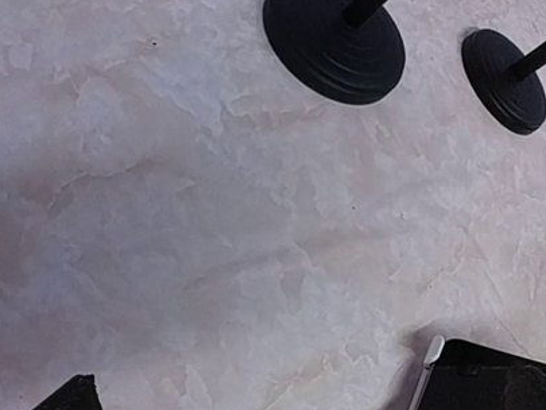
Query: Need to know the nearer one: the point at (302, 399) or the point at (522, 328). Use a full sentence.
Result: Of the point at (522, 328) and the point at (302, 399), the one nearer the lens is the point at (302, 399).
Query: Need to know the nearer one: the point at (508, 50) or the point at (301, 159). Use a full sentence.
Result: Of the point at (301, 159) and the point at (508, 50), the one nearer the lens is the point at (301, 159).
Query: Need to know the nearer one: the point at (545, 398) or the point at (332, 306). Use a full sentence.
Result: Of the point at (332, 306) and the point at (545, 398), the one nearer the lens is the point at (545, 398).
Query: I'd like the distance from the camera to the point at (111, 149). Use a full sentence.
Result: The camera's distance to the point at (111, 149) comes out to 0.227 meters.
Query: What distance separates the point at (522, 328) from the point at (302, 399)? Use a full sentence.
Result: The distance of the point at (522, 328) from the point at (302, 399) is about 0.191 meters.
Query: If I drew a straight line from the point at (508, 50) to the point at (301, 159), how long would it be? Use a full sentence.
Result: The point at (508, 50) and the point at (301, 159) sit about 0.284 meters from each other.
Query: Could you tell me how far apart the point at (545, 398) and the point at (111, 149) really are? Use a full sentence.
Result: The point at (545, 398) and the point at (111, 149) are 0.210 meters apart.
